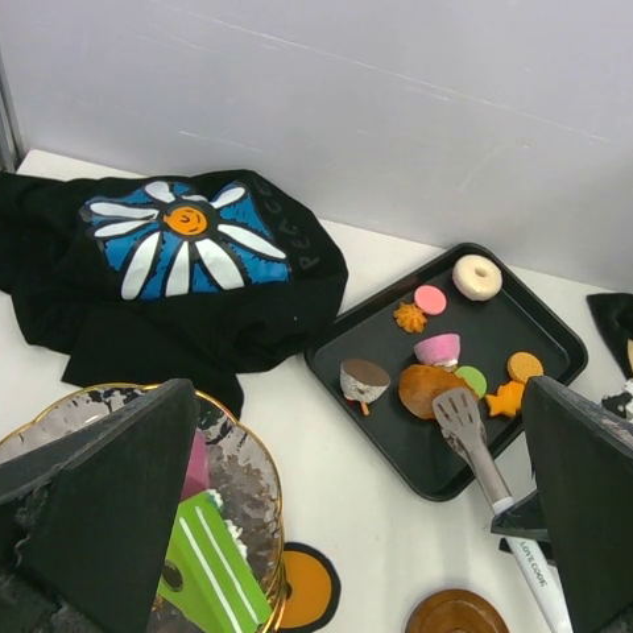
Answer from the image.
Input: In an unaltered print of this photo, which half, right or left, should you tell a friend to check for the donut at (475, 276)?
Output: right
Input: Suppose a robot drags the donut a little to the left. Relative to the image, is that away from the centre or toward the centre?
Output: toward the centre
